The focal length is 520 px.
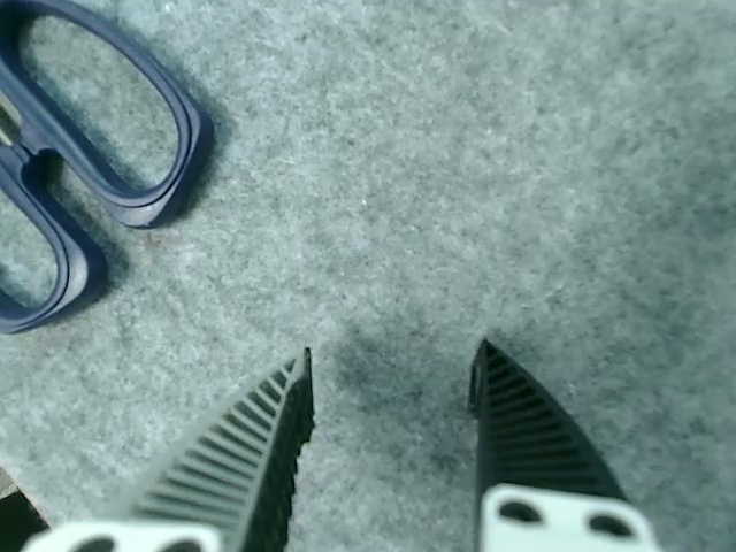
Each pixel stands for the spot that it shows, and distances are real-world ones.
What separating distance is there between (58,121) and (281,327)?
70 mm

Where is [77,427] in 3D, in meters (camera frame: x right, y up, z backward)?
(-0.075, -0.039, -0.135)

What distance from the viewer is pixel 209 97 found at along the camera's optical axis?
123 millimetres

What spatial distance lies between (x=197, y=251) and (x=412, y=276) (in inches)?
2.08

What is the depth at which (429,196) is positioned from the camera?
119 millimetres

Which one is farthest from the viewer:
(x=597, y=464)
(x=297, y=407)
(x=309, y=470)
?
(x=309, y=470)

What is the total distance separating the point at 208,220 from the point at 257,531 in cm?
7.4

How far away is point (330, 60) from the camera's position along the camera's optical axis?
0.389 feet

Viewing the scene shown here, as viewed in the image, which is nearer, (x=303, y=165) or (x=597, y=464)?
(x=597, y=464)

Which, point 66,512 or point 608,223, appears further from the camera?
point 66,512

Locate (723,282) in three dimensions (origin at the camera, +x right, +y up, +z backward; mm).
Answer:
(78, -1, -113)

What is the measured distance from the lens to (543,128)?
11.4cm

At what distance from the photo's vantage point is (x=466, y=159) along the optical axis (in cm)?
11.7

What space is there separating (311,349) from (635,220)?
7.9cm

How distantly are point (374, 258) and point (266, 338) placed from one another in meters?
0.033

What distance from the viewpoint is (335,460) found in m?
0.127

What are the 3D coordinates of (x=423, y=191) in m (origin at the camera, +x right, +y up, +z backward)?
(0.013, 0.020, -0.119)

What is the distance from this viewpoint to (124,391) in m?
0.133

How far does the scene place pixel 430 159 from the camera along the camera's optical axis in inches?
4.65

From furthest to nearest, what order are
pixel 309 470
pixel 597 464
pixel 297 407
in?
pixel 309 470 > pixel 297 407 > pixel 597 464

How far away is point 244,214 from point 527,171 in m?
0.066

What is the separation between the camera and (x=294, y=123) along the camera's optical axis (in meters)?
0.121

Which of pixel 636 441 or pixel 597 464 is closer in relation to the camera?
pixel 597 464
